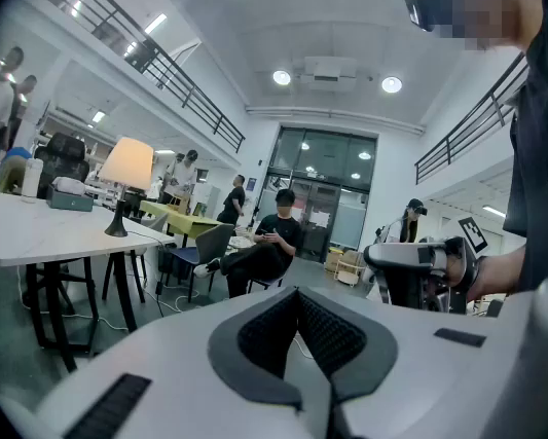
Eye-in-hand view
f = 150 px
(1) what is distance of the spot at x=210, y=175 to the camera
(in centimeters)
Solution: Somewhere near 566 centimeters.
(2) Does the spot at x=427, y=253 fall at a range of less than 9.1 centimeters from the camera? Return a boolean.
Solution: false
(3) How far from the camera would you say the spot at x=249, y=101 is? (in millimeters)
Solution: Depth: 4804 millimeters.
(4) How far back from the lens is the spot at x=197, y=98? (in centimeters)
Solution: I'd estimate 322 centimeters.
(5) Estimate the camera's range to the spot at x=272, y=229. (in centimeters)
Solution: Roughly 162 centimeters from the viewpoint.
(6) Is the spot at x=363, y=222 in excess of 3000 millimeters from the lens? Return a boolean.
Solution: true
